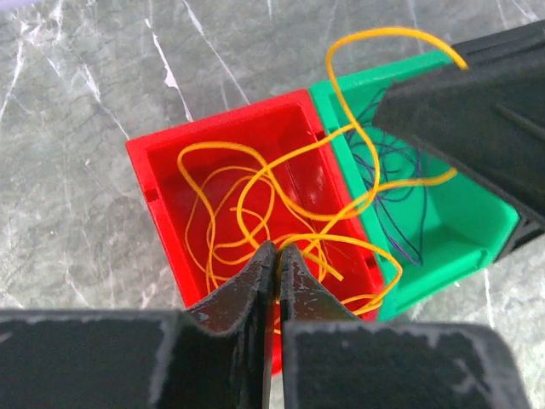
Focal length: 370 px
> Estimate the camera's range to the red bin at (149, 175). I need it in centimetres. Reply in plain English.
From the lens, the red bin at (149, 175) is about 21.8cm away.
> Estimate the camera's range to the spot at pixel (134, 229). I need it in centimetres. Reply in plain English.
From the lens, the spot at pixel (134, 229) is about 28.8cm away.
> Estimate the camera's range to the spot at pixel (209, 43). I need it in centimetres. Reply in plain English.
From the lens, the spot at pixel (209, 43) is about 31.8cm away.
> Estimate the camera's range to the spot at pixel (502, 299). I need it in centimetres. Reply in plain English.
From the lens, the spot at pixel (502, 299) is about 34.0cm away.
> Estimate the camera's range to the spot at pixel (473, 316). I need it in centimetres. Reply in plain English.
From the lens, the spot at pixel (473, 316) is about 33.2cm away.
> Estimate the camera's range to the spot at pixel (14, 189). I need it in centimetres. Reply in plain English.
From the lens, the spot at pixel (14, 189) is about 27.7cm away.
